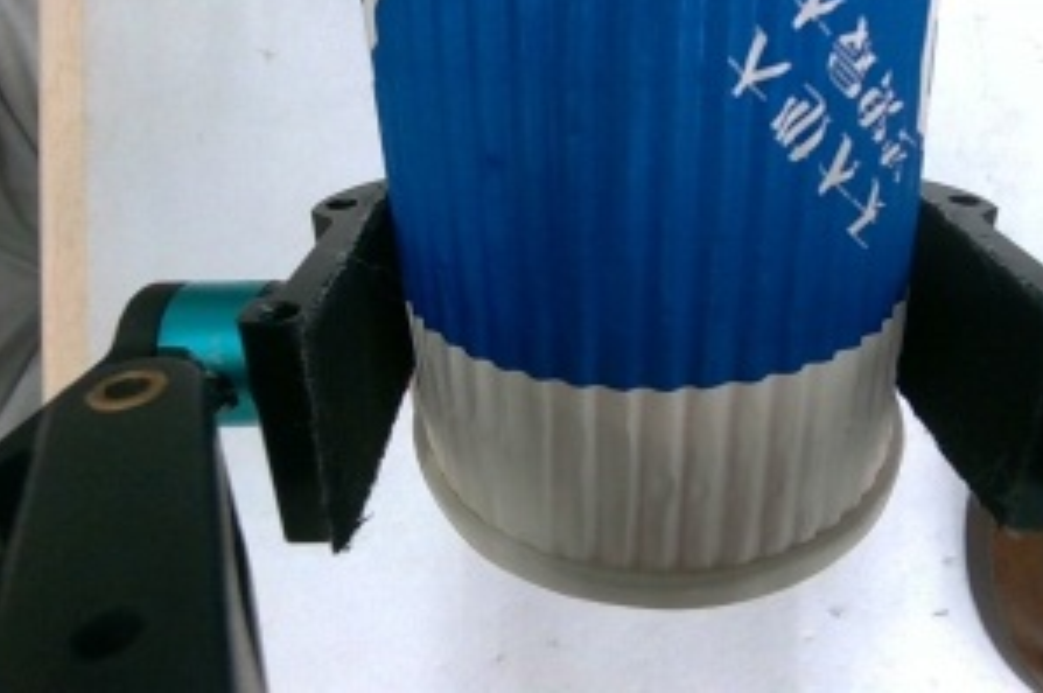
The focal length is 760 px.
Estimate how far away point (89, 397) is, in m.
0.070
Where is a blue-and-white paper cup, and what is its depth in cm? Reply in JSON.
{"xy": [652, 12], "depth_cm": 6.6}
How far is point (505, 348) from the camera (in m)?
0.083
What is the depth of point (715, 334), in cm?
7.9
